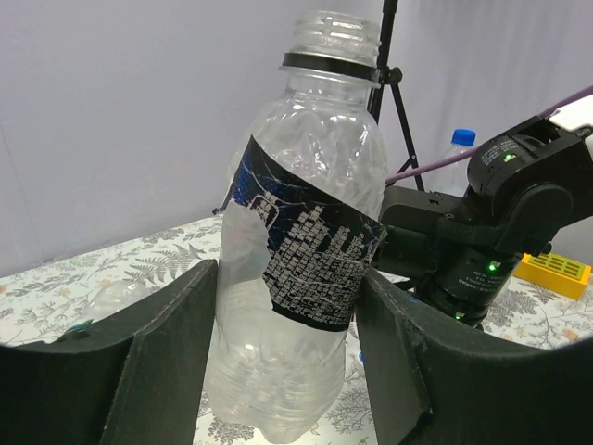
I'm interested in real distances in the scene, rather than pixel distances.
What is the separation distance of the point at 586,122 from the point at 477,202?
83mm

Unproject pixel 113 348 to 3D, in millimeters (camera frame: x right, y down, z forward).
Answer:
(-30, 21, 62)

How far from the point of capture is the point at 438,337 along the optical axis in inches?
2.93

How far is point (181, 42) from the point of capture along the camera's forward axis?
61.3 centimetres

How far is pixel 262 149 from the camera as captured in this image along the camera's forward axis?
0.338 ft

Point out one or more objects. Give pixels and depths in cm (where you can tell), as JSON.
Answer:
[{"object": "clear bottle", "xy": [310, 158]}, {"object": "yellow block", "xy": [556, 269], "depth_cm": 57.8}]

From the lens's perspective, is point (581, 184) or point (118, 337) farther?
point (581, 184)

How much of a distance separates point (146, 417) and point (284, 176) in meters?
0.07

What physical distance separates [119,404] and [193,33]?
67.6 centimetres

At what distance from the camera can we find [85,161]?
0.60 metres

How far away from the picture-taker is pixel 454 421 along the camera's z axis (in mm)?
62

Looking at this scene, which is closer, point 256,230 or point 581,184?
point 256,230

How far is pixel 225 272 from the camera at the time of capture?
12.5 cm

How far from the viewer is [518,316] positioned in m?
0.53

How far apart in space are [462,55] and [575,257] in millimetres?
455

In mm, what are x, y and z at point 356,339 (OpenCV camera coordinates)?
(89, 151, 482)

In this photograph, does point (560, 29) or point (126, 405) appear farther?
point (560, 29)

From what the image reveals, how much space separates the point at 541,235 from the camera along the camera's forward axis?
243 mm
